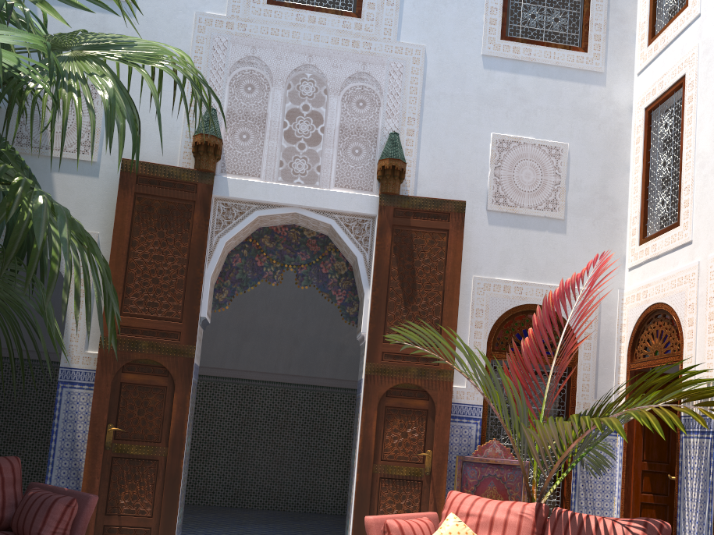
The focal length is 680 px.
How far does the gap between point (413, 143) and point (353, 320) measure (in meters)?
1.27

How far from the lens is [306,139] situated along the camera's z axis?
474cm

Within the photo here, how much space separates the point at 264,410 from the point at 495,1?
4264mm

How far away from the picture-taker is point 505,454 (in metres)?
4.31

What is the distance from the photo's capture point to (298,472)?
686cm

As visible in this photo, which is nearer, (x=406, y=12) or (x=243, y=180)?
(x=243, y=180)

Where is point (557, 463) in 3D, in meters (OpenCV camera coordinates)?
(0.98, 0.95, 3.23)

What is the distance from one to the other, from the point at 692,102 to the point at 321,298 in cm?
406

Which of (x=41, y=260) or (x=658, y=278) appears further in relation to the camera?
(x=658, y=278)

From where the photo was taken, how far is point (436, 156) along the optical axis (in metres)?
4.83

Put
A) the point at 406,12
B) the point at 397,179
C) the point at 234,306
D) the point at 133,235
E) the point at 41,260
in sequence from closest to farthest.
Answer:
1. the point at 41,260
2. the point at 133,235
3. the point at 397,179
4. the point at 406,12
5. the point at 234,306

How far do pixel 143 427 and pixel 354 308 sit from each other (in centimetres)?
163

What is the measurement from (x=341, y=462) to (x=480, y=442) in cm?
286

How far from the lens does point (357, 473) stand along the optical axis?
419cm

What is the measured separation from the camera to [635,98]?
5088 millimetres

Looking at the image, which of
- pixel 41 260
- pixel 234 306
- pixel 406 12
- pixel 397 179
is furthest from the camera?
pixel 234 306

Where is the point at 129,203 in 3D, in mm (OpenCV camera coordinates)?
(-1420, -390, 4372)

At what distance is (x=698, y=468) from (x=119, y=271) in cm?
356

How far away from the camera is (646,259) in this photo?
4.55 m

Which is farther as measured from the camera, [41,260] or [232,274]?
[232,274]

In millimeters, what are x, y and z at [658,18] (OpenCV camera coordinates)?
(2105, -1719, 5090)

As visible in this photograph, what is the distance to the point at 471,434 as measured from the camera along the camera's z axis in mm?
4408

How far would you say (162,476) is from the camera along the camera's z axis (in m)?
4.05
